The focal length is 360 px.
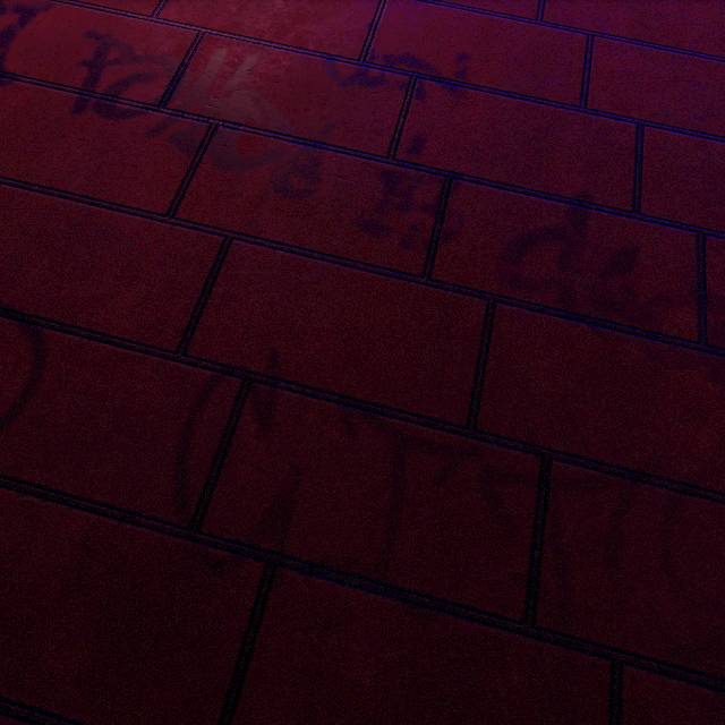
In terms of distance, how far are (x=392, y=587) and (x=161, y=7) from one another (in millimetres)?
2624

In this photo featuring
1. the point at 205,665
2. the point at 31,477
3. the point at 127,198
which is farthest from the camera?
the point at 127,198

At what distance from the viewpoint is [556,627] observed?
3.36ft

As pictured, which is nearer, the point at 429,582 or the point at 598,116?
the point at 429,582

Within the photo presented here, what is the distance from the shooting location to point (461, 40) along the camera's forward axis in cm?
169

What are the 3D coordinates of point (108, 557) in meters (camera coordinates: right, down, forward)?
(-0.74, 0.56, 1.05)

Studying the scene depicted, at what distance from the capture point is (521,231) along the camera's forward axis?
1398mm

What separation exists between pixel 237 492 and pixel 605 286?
147cm

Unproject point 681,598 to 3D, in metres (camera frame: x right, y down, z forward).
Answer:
(0.93, 0.69, 1.05)

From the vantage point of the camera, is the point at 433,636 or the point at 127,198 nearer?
the point at 433,636

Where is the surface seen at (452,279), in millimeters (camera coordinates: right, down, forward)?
(331, -306, 1332)

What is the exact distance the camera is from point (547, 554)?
1.08 meters

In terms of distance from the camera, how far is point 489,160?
149cm

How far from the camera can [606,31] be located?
173 centimetres

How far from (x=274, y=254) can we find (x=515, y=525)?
1219mm

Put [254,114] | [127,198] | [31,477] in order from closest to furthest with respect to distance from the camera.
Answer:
[31,477], [127,198], [254,114]

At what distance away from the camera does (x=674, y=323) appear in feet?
4.27

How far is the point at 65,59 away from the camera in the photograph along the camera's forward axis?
1598 mm

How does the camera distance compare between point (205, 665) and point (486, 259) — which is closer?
point (205, 665)

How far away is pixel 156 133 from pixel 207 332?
930mm

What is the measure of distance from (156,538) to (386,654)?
73 cm

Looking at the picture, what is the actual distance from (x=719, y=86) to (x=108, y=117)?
8.84 feet

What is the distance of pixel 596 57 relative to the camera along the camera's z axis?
5.51ft
